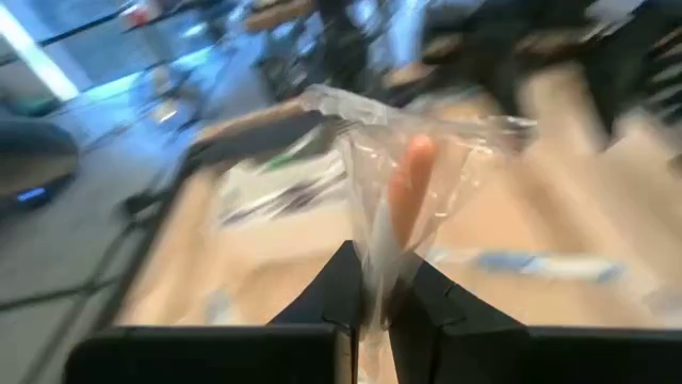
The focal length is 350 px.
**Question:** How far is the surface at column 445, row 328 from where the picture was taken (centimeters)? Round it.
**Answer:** About 6 centimeters.

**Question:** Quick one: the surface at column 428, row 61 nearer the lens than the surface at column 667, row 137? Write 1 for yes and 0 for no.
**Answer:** 1

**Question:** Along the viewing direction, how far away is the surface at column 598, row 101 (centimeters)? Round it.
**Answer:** About 23 centimeters.

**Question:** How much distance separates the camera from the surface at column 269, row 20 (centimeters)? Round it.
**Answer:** About 172 centimeters.

